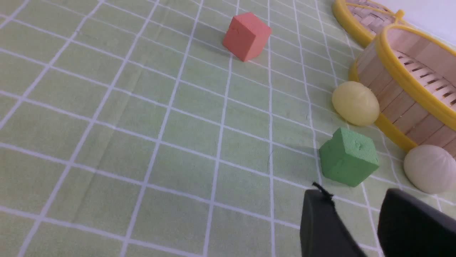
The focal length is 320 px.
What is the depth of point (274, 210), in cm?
24.6
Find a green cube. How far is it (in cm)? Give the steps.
Position in the image: (349, 156)
Edges: (339, 182), (359, 133)
Size in pixels = √((359 − 339)² + (182 − 133)²) = 53 px
Actual size ≈ 4.8 cm
Depth = focal length × actual size ÷ size in pixels = 320 × 4.8 ÷ 53 = 29.0 cm
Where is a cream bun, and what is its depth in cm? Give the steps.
Position in the image: (429, 170)
Edges: (429, 145), (429, 193)
Size in pixels = 193 − 145 = 48 px
Actual size ≈ 5.0 cm
Depth = focal length × actual size ÷ size in pixels = 320 × 5.0 ÷ 48 = 33.3 cm
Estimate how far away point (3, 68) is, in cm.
23.4
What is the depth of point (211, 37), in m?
0.370
